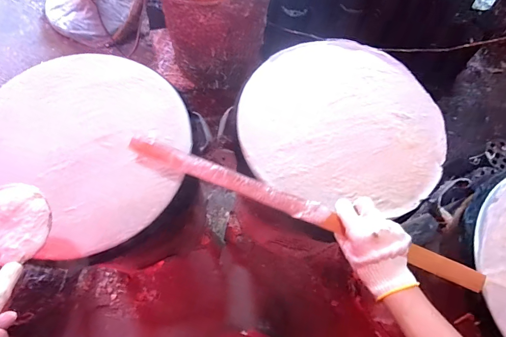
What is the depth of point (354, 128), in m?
0.596
